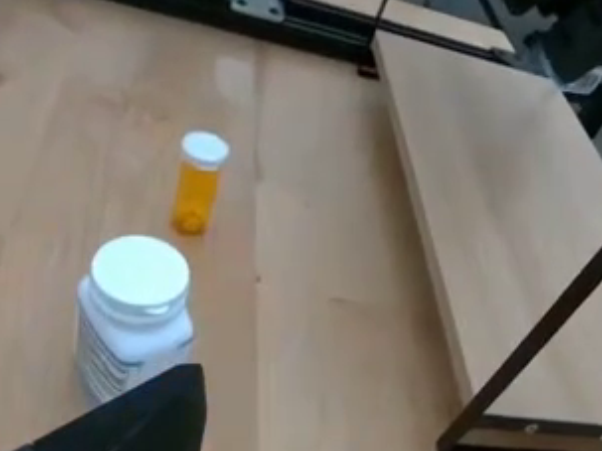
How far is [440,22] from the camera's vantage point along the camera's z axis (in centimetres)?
77.8

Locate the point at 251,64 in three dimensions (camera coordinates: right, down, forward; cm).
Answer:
(-4.2, -13.9, 57.7)

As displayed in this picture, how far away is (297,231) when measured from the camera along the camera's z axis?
43.7 centimetres

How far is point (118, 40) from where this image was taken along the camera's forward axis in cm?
54.3

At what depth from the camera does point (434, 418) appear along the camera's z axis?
353 mm

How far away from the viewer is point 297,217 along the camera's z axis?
44.7 centimetres

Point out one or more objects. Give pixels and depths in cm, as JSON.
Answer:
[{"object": "white bottle", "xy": [134, 316], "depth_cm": 25.7}, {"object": "shelf", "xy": [543, 243], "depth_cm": 42.7}, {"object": "small orange bottle", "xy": [197, 183], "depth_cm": 37.8}]

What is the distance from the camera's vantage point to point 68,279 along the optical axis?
356 mm

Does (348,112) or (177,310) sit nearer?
(177,310)

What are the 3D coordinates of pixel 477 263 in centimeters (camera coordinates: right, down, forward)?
(11.0, 2.4, 39.2)

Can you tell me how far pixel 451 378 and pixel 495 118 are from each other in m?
0.25

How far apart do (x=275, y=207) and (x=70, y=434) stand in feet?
1.22

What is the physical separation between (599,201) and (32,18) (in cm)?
46.6

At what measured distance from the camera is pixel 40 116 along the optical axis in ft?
1.47

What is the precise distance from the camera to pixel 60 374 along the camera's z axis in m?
0.31

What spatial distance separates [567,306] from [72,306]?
0.24 meters

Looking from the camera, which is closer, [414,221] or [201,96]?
[414,221]

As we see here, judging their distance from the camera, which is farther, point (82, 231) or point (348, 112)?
point (348, 112)
